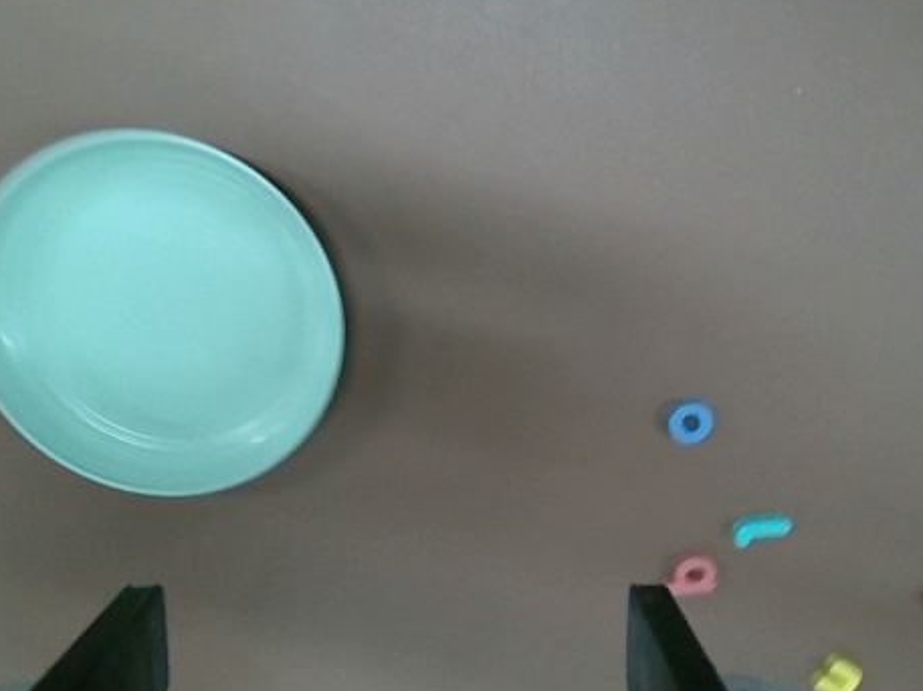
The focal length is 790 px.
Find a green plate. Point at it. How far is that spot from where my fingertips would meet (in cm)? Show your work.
Where the fingertips would meet: at (399, 601), depth ~ 16.4 cm
Green plate: at (152, 312), depth ~ 42.6 cm
Forward = object depth - fingertip depth = 42.6 - 16.4 = 26.2 cm
Right of the fingertips ~ -15.1 cm
Down from the fingertips ~ -5.9 cm
Straight-line distance = sqrt(forward**2 + right**2 + down**2) = sqrt(26.2**2 + (-15.1)**2 + (-5.9)**2) = 30.8 cm
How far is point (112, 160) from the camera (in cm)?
39.5
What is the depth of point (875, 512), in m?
0.47
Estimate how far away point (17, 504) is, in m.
0.46
